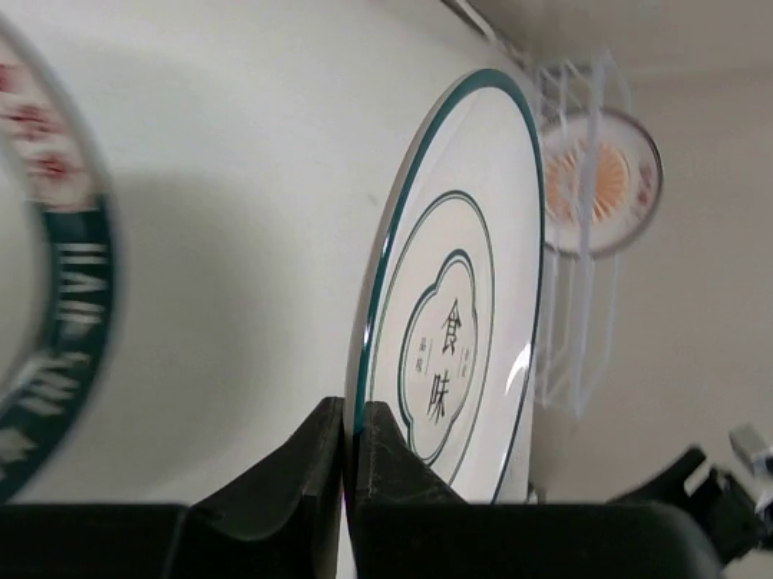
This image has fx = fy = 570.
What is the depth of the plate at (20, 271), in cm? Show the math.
Physical size ~ 15.6 cm
Edges: (20, 42), (20, 487)
Apparent size = 487 - 42 = 445 px
Depth = focal length * physical size / apparent size = 570 * 15.6 / 445 = 20.0 cm
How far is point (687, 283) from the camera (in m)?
0.910
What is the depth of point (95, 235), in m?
0.217
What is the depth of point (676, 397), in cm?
96.2
